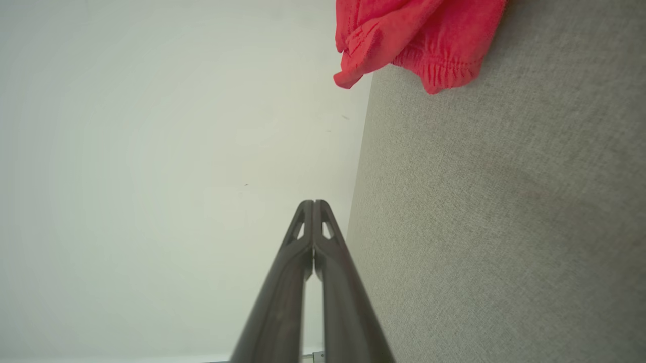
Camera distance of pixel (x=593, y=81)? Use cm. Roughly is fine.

About 9 cm.

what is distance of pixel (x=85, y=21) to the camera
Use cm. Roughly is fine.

About 40 cm.

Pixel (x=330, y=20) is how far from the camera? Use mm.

About 456 mm.

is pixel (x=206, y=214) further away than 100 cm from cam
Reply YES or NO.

NO.

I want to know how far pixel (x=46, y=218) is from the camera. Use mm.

About 563 mm.

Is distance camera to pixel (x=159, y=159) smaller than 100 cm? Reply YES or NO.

YES.

